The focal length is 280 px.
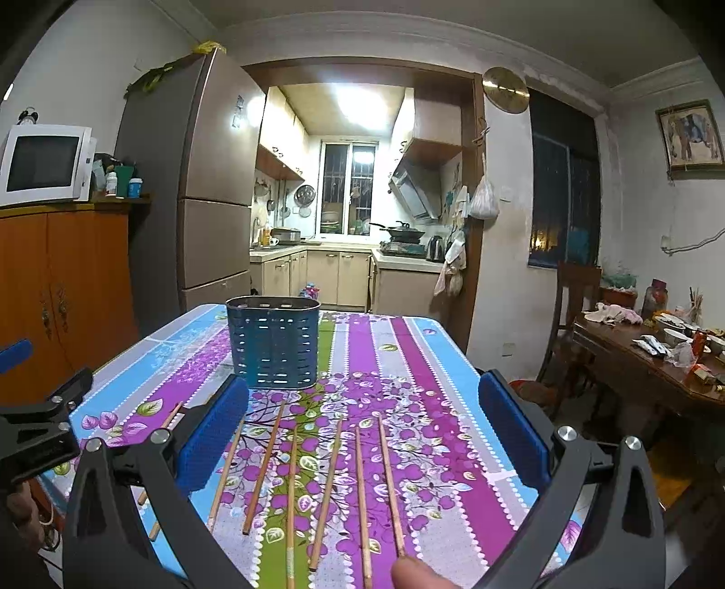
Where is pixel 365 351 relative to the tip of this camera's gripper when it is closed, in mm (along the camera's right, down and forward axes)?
(1, 78, 478)

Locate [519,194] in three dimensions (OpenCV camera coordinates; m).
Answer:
(0.965, -0.652, 1.444)

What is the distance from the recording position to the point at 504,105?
4.259 ft

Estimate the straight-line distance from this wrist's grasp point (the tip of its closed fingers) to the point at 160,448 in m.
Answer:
0.10

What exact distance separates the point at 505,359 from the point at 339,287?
2.19 metres

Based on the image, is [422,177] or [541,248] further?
[422,177]

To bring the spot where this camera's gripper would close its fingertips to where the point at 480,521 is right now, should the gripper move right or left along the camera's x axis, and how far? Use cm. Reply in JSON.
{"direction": "right", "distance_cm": 11.8}

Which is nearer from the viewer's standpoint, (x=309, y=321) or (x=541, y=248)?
(x=309, y=321)

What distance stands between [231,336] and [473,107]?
6.000 feet

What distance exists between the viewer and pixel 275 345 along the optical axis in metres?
0.41

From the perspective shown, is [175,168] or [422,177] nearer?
[175,168]

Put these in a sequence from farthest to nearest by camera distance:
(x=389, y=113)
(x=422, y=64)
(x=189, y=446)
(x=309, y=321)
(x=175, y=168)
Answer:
1. (x=389, y=113)
2. (x=422, y=64)
3. (x=175, y=168)
4. (x=309, y=321)
5. (x=189, y=446)

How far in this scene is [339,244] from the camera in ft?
11.28

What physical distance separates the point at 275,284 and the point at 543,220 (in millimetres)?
2063

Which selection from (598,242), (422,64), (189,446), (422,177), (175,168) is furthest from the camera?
(422,177)

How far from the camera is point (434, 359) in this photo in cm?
58.7

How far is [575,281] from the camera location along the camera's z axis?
153.0 centimetres

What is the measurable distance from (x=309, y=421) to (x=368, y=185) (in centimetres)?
373.3

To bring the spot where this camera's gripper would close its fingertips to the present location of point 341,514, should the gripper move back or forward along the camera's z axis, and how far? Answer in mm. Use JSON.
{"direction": "forward", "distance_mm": 87}

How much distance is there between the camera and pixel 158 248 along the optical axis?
875 mm

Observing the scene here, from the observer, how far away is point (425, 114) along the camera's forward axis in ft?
5.21

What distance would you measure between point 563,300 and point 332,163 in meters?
3.28

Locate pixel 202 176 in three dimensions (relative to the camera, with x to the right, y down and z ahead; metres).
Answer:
(-0.648, -0.491, 0.898)

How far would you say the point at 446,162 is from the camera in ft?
6.84

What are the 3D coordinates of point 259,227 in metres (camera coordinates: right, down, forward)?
(-1.190, -0.814, 2.939)

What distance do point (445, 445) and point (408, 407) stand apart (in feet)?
0.33

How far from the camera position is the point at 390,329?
0.75 meters
